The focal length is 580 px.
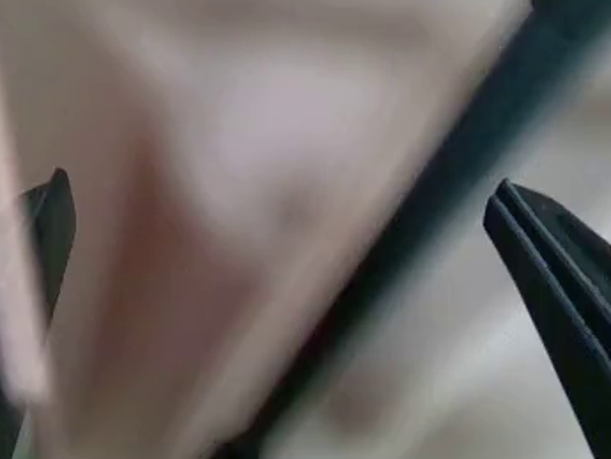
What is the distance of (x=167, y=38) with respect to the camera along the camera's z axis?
303 millimetres

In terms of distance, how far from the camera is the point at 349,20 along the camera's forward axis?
0.304 m

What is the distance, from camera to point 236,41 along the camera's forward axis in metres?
0.310

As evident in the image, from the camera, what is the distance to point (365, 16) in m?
0.303

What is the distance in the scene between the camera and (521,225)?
5.31 inches

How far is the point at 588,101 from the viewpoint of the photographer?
0.351 m
